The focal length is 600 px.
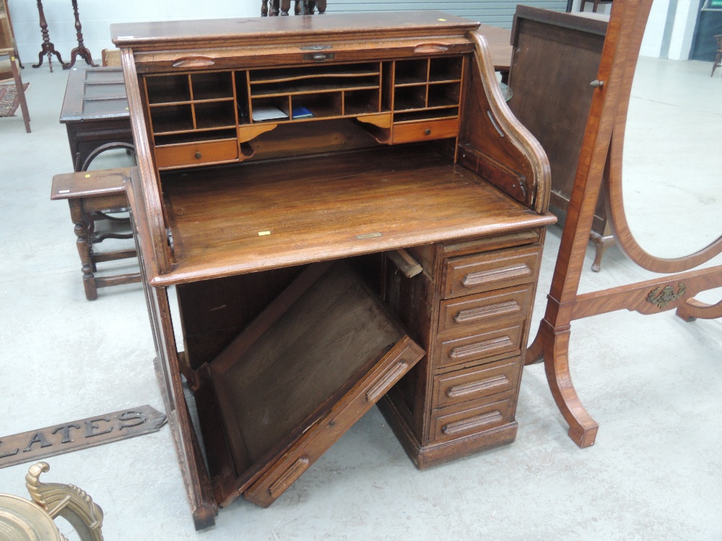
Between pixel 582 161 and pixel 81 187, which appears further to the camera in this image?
pixel 81 187

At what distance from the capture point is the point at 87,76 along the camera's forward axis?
441cm

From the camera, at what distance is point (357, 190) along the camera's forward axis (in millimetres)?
1954

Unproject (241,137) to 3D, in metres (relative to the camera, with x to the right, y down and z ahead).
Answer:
(-0.36, -0.40, 1.82)

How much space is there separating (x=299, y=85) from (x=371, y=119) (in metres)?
0.25

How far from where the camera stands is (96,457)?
6.83 feet

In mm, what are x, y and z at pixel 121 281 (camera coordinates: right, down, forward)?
(-1245, 58, 3131)

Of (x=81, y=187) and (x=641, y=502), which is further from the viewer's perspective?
(x=81, y=187)

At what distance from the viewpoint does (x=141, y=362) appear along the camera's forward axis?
2.59 m

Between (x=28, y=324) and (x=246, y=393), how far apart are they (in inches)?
50.8

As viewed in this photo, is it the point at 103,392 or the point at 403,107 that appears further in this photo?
the point at 103,392

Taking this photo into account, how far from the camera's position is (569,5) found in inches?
359

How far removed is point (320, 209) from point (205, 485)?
922 millimetres

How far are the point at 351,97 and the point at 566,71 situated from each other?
1.70m

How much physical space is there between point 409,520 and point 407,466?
0.23 metres

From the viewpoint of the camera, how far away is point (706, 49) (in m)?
7.42

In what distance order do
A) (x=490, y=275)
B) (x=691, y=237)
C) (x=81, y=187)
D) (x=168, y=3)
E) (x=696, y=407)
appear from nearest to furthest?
(x=490, y=275) → (x=696, y=407) → (x=81, y=187) → (x=691, y=237) → (x=168, y=3)

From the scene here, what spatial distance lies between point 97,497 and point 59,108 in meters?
5.26

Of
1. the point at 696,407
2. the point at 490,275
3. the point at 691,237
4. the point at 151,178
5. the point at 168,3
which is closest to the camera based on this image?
the point at 151,178

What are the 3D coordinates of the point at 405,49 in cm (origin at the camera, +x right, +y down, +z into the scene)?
(14, -68, 184)

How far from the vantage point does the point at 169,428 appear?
221 centimetres

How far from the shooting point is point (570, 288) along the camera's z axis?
6.84ft

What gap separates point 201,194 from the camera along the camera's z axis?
6.28 feet
